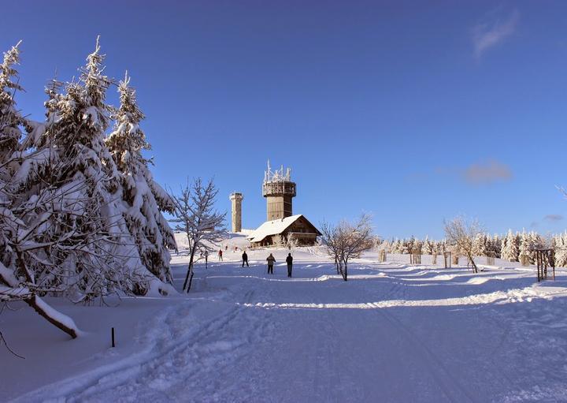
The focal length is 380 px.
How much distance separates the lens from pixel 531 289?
16.4 m

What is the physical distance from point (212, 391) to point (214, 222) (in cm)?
1471

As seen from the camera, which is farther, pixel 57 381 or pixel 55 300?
pixel 55 300

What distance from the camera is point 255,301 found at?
52.0 feet

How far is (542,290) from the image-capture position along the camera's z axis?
51.9ft

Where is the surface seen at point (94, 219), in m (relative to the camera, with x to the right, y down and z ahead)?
(-4.29, 0.41, 8.61)

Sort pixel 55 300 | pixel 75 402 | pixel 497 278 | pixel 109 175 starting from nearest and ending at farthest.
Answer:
pixel 75 402 → pixel 55 300 → pixel 109 175 → pixel 497 278

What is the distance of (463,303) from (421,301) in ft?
5.21

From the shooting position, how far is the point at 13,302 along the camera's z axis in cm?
1140

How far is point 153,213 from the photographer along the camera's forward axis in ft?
62.5

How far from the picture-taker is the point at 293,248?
6431cm

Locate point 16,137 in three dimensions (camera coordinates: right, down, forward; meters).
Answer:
(-10.01, -2.39, 14.21)

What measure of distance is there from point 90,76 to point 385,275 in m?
22.2

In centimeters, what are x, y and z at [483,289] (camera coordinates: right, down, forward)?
(945, 416, 1791)

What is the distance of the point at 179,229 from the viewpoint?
20.0 meters

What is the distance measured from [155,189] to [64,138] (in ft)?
20.9

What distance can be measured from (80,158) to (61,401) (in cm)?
1073

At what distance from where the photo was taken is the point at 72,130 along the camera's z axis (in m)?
15.1

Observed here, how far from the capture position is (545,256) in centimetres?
2122

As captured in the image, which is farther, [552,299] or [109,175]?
[109,175]

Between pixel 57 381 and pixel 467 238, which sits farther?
pixel 467 238

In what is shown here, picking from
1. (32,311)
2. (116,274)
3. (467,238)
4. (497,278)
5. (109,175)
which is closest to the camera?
(116,274)

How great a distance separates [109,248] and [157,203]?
22.5 ft
